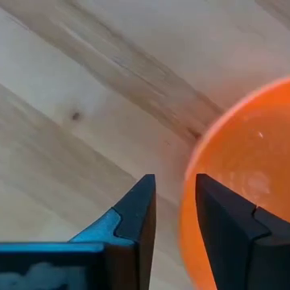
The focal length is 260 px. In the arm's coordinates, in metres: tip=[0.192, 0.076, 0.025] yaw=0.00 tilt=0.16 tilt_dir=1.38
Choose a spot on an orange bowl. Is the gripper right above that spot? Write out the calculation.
Orange bowl: at (287, 161)
Spot straight below the gripper: (173, 162)
Error right in the picture ≈ 0.063 m
Error up in the picture ≈ 0.001 m
Picture right, in the arm's axes = (cos(yaw), sin(yaw)) = (cos(0.00), sin(0.00)) = (1.000, 0.000)
Picture up, in the arm's axes = (-sin(yaw), cos(yaw)) = (0.000, 1.000)
Move = error right · picture right + error up · picture up = 0.063 · (1.000, 0.000) + 0.001 · (0.000, 1.000) = (0.063, 0.001) m
Goal = tip + move = (0.192, 0.076) + (0.063, 0.001) = (0.255, 0.077) m
Length of the move = √(0.063² + 0.001²) = 0.063 m
Lined up (within 0.02 m)? 0.063 ≥ 0.02, so no
